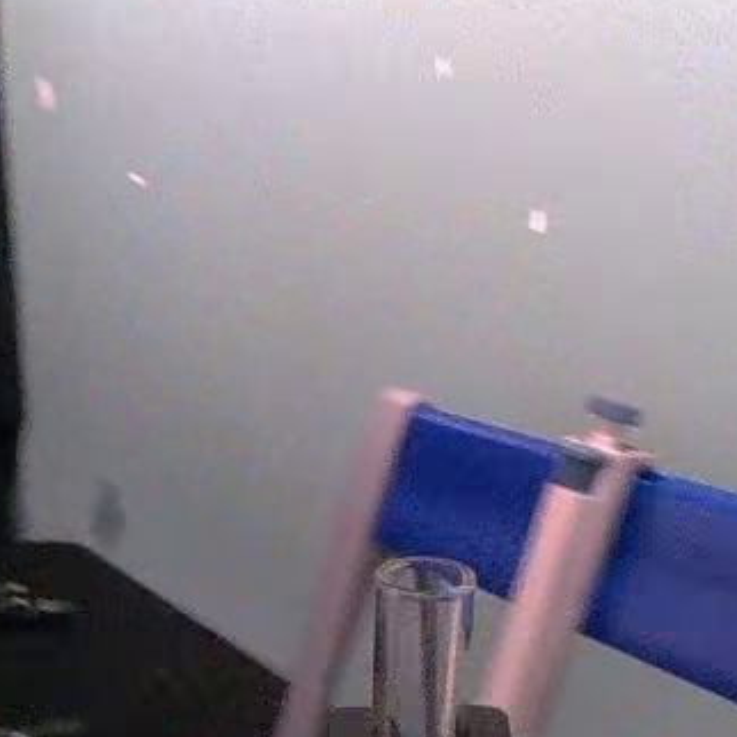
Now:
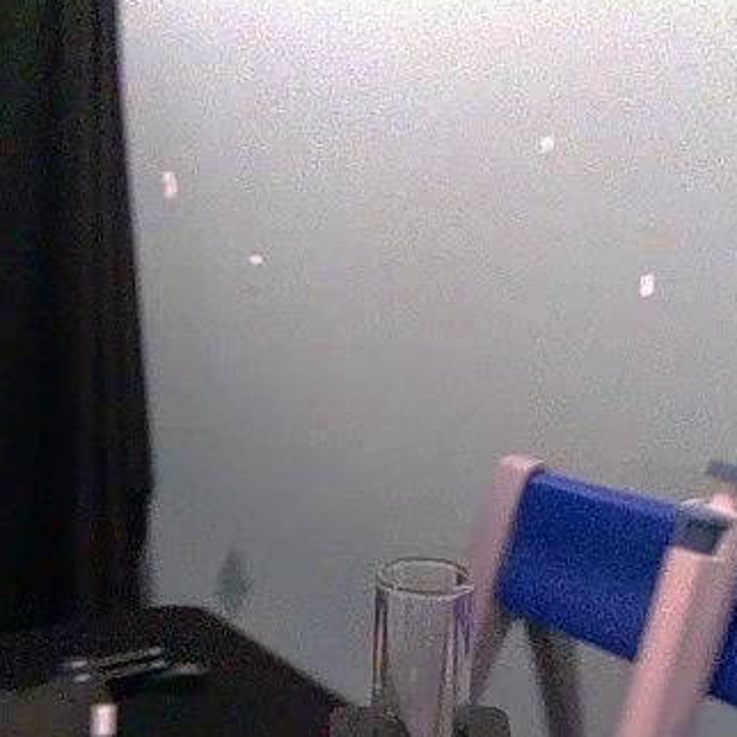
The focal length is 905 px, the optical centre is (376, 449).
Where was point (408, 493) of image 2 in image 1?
[290, 427]
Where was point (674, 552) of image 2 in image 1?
[552, 490]
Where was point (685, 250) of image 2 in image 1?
[578, 185]
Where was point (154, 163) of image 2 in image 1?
[31, 75]
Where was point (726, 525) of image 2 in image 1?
[604, 463]
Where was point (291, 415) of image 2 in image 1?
[171, 343]
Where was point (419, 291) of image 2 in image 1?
[307, 217]
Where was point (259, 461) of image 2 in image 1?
[137, 391]
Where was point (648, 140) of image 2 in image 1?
[546, 68]
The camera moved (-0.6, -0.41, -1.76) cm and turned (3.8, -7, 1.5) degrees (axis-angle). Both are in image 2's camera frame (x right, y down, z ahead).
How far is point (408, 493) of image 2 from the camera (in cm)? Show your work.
Same point in image 1: (290, 427)
Lens distortion: small
Without the rotation = (290, 427) rotated by (-3.8, 7, -1.5) degrees = (401, 488)
Parallax in x = 401 - 408 = -7 px, too small to triangulate
Depth ≈ 69.0 cm
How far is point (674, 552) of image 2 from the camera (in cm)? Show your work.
Same point in image 1: (552, 490)
Lens distortion: small
Without the rotation = (552, 490) rotated by (-3.8, 7, -1.5) degrees = (673, 547)
Parallax in y = 547 - 552 = -5 px, too small to triangulate
Depth ≈ 33.4 cm
